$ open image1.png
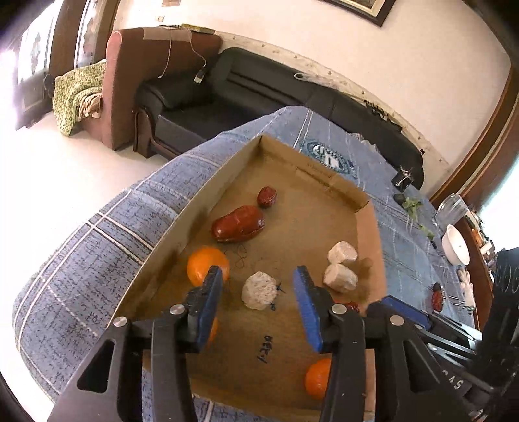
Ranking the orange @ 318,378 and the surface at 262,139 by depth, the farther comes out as the surface at 262,139.
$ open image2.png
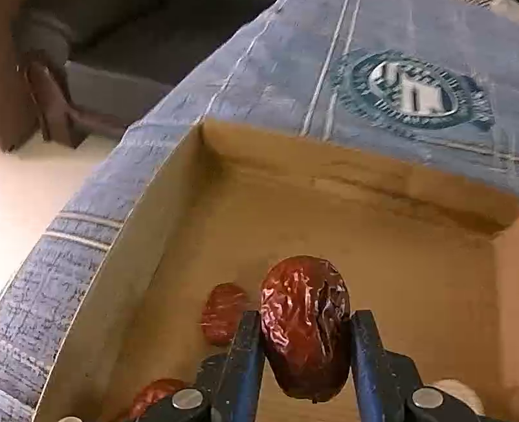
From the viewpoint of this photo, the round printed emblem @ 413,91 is 0.325 metres away.
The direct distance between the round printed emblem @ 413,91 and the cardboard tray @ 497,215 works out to 0.160 metres.
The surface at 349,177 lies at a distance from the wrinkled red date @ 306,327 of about 0.139 metres.
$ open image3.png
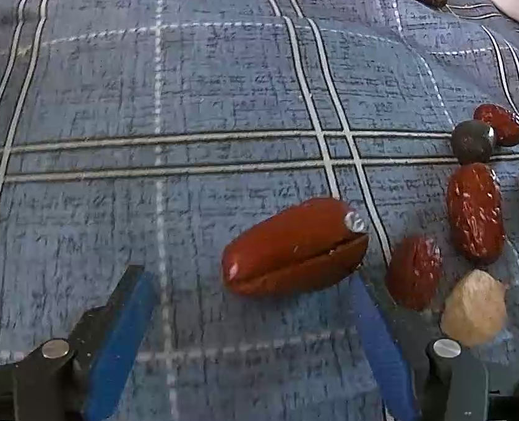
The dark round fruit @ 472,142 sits 0.166 metres from the camera.
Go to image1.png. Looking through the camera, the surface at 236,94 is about 1.230 metres away.
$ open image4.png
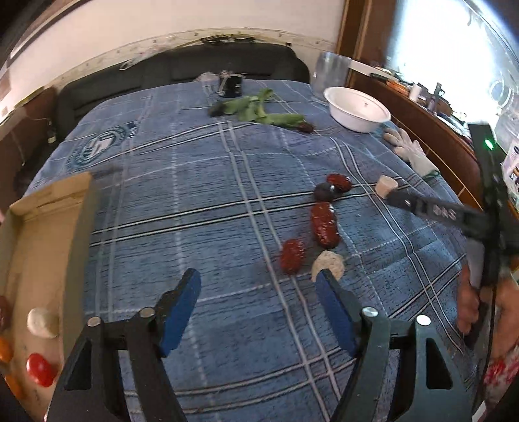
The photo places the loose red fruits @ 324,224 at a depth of 0.166 metres.
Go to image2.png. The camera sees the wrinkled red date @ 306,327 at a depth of 0.103 metres.
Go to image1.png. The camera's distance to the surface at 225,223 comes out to 0.169 metres.
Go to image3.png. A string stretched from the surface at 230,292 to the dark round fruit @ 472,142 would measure 0.135 metres.
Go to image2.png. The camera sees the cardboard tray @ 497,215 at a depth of 0.209 metres.
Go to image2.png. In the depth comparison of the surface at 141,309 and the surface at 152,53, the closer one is the surface at 141,309.
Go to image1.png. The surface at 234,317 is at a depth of 0.140 metres.
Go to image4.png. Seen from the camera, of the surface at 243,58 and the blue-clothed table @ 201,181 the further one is the surface at 243,58.
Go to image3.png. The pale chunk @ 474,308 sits 0.122 metres from the camera.
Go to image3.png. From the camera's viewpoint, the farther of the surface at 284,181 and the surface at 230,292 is the surface at 284,181.
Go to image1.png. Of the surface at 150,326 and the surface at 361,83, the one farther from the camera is the surface at 361,83.
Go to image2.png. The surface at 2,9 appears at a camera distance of 0.957 metres.
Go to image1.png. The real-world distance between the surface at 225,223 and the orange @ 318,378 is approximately 0.146 metres.
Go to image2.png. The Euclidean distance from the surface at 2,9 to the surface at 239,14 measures 0.797 metres.
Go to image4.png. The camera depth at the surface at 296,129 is 0.312 metres.
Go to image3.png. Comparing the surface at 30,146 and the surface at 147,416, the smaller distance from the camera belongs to the surface at 147,416.
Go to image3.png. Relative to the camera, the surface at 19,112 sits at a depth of 0.148 metres.
